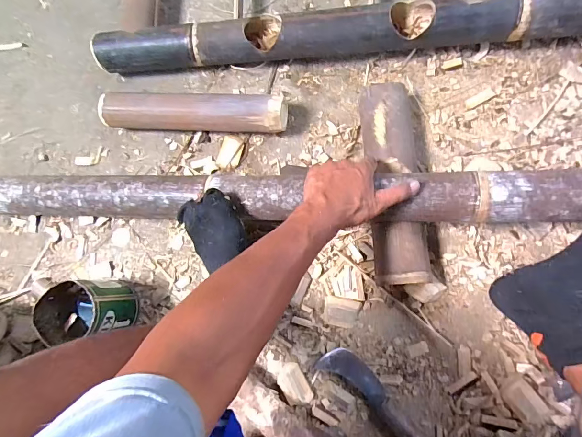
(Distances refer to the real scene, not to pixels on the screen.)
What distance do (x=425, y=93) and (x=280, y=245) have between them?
1.302 ft

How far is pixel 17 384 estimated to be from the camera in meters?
0.25

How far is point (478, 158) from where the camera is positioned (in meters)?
0.57

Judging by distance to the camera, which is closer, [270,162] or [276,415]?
[276,415]

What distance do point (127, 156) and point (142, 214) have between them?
15.8 centimetres

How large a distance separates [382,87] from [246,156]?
251mm

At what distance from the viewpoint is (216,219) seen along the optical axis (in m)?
0.51

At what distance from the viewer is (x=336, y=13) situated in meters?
0.55

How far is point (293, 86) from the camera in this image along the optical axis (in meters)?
0.63

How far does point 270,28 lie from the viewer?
2.002 ft

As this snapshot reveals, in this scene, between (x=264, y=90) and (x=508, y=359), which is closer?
(x=508, y=359)

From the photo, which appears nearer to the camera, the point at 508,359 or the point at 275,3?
the point at 508,359

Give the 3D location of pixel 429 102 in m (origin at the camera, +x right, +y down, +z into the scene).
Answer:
(0.228, -0.191, 0.591)

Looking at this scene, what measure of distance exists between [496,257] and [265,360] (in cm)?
40.0

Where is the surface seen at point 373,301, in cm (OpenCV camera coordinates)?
(13.2, 13.3, 57.6)

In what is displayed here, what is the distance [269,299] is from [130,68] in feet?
1.76

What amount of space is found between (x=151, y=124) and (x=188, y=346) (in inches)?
17.85

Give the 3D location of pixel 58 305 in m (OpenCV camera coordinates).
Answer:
(-0.354, 0.133, 0.545)

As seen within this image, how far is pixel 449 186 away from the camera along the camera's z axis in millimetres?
468

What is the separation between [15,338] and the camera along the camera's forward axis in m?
0.65

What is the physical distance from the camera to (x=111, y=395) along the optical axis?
21.2 centimetres
